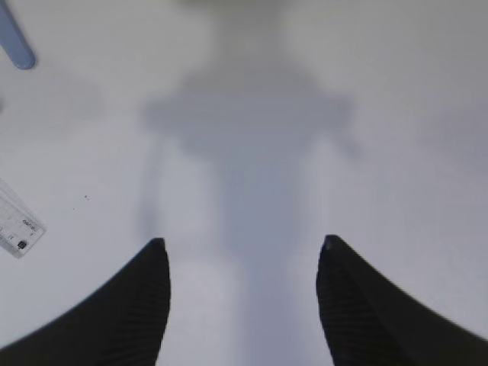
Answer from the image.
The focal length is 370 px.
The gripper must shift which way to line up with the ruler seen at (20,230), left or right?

left

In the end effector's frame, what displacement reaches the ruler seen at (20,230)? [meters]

0.167 meters left, 0.090 meters down, 0.149 meters forward

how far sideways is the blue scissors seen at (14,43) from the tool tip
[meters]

0.170 meters left

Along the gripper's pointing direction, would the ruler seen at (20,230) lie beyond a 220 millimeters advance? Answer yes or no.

no

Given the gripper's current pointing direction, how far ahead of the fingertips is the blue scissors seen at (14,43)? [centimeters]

20.7 centimeters

